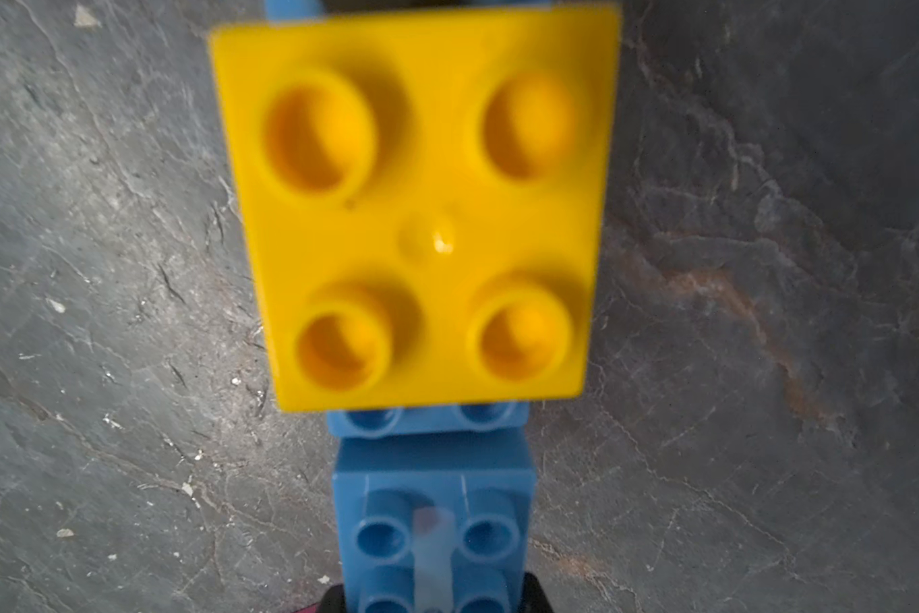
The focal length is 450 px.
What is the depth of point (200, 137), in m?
0.125
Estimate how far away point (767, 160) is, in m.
0.129
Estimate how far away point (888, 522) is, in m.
0.180
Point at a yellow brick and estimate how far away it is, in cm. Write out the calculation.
Position in the image: (419, 130)
Endpoints: (243, 217), (603, 198)
Apparent size = √((603 − 243)² + (217 − 198)²) = 361 px
Real size ≈ 3.3 cm
Depth = focal length × real size / apparent size = 450 × 3.3 / 361 = 4.1 cm
